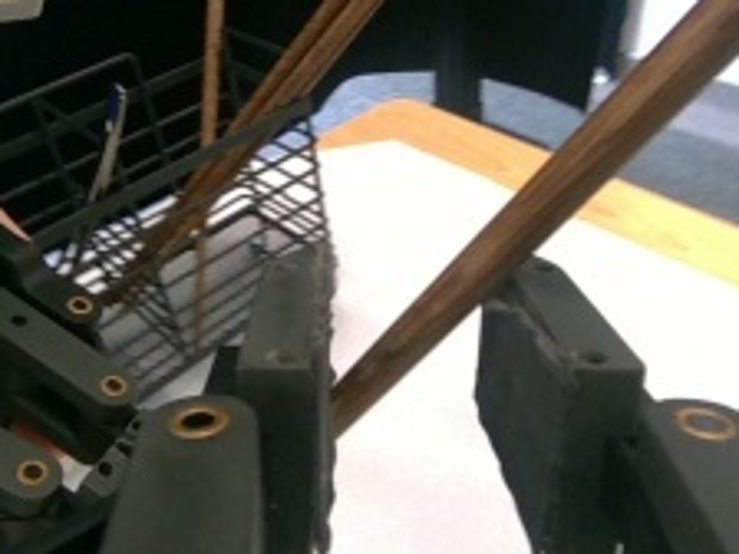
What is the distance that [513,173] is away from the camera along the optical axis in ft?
1.730

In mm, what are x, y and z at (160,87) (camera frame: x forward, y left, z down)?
(354, 105, -95)

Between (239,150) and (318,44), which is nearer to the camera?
(318,44)

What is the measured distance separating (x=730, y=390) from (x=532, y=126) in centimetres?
155.8

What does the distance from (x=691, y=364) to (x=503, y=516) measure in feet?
0.423

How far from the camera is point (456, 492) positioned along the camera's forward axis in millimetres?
313

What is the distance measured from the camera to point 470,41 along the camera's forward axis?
151.1 centimetres

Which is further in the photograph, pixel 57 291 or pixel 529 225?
pixel 57 291

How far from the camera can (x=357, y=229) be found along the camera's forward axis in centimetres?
46.0

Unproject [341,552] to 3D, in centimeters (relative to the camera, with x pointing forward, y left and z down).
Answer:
(29.5, 1.2, 11.3)

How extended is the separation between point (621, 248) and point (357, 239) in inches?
6.25

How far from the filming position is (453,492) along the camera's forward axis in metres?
0.313

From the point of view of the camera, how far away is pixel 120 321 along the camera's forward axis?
1.223ft

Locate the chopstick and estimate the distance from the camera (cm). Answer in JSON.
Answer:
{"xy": [638, 103], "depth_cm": 7.4}

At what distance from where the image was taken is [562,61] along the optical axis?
1.412m

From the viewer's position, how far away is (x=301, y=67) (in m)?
0.307

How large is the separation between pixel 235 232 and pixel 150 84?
123mm
